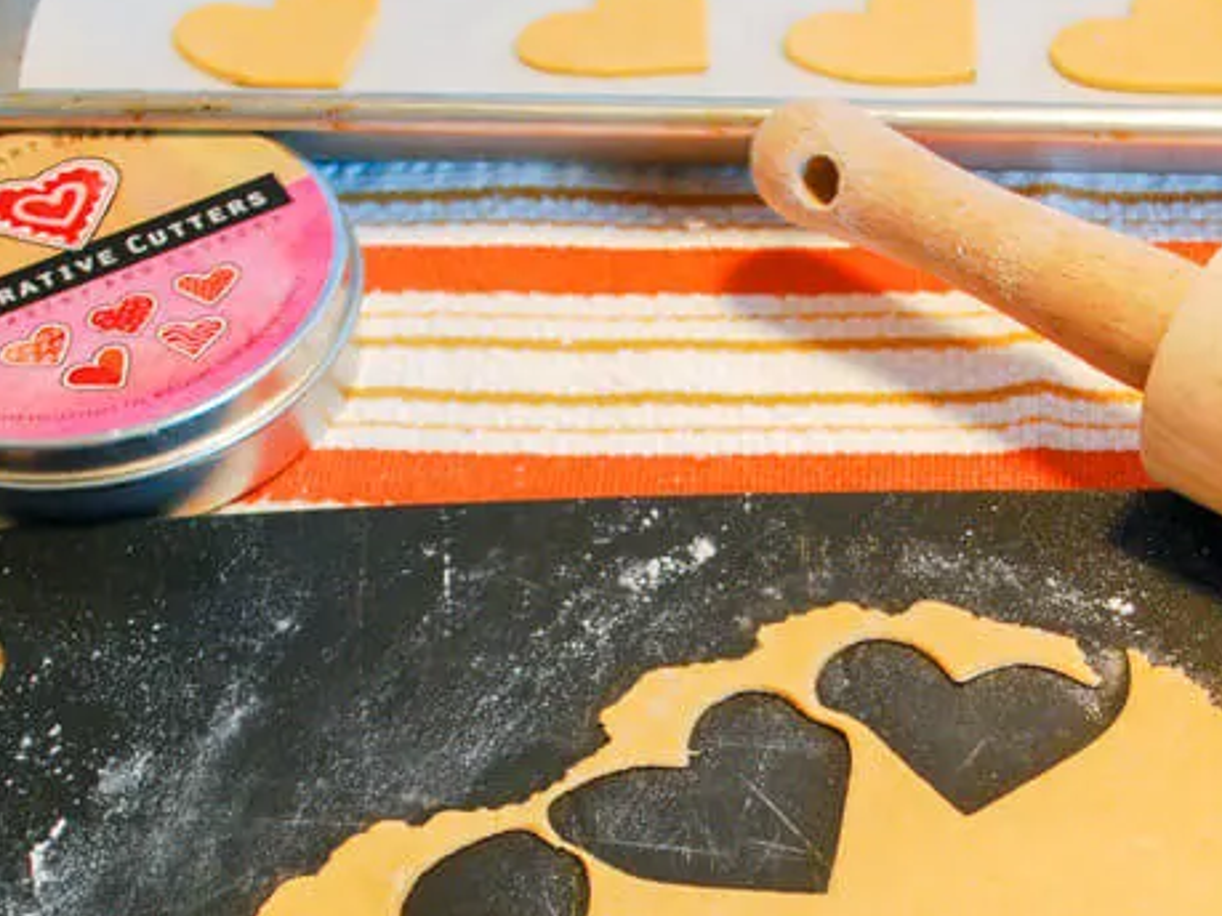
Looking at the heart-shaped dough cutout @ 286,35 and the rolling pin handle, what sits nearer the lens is the rolling pin handle.
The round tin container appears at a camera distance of 55.9 centimetres.
